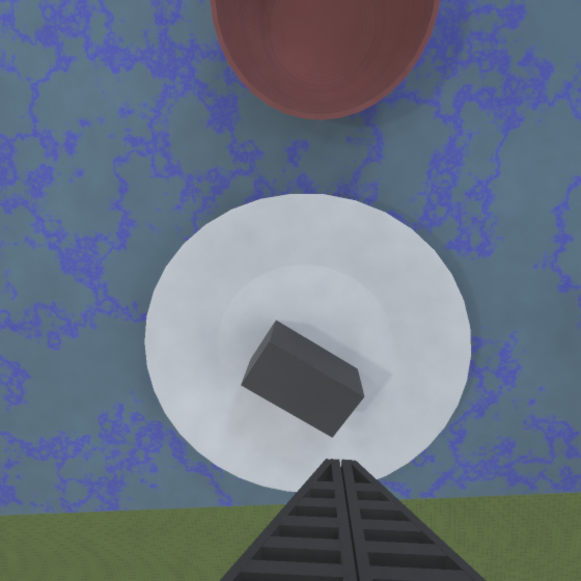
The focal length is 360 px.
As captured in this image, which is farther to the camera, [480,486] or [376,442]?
[480,486]

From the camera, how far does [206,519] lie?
50.07 inches

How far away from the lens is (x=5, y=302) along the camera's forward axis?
313 millimetres

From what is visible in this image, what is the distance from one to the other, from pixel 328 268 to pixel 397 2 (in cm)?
17.5

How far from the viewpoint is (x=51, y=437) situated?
349mm

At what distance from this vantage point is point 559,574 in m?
1.241

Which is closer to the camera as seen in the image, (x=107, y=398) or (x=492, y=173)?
(x=492, y=173)

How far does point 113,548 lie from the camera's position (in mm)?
1336

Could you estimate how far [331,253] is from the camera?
27.6 cm

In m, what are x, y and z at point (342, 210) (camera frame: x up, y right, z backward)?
(0.057, 0.037, -0.255)

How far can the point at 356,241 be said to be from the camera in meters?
0.267

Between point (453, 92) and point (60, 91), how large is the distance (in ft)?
0.923

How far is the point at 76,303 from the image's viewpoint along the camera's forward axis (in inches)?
12.18

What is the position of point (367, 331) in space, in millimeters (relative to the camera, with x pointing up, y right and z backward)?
(-34, 63, -296)

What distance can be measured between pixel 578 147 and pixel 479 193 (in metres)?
0.070

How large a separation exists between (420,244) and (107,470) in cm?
35.8

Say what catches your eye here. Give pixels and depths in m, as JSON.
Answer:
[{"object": "plate", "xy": [329, 300], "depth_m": 0.291}, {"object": "block", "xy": [304, 379], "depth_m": 0.262}, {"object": "bowl", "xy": [323, 50], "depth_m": 0.244}]

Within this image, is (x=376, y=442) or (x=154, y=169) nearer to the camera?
(x=154, y=169)
